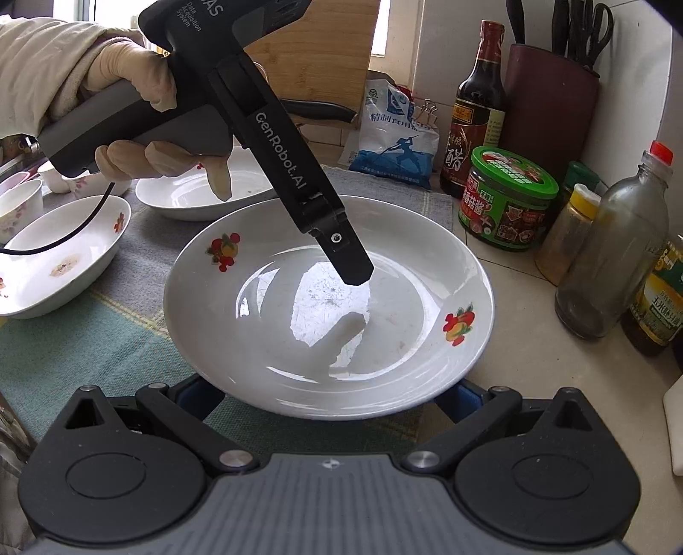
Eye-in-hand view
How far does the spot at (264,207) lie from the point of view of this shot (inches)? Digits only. 7.8
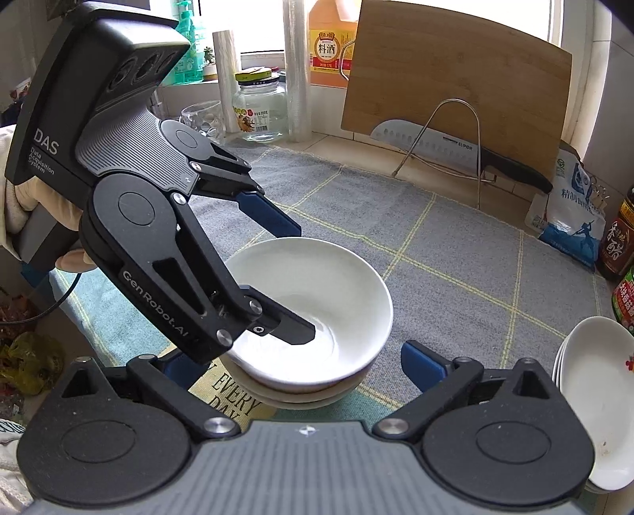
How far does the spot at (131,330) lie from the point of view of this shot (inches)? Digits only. 10.3
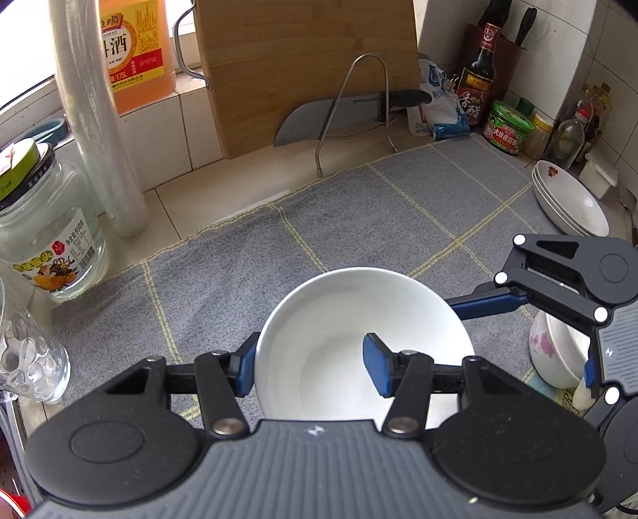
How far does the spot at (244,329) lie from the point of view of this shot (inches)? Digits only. 8.9
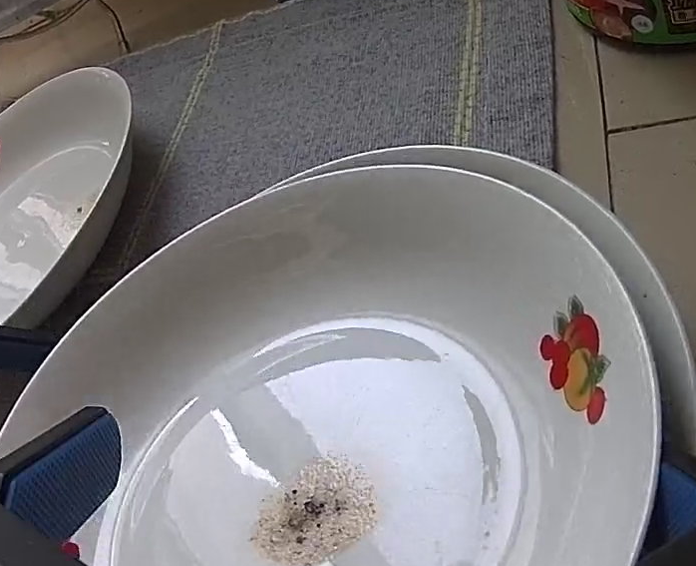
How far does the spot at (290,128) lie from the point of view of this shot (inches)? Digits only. 11.8
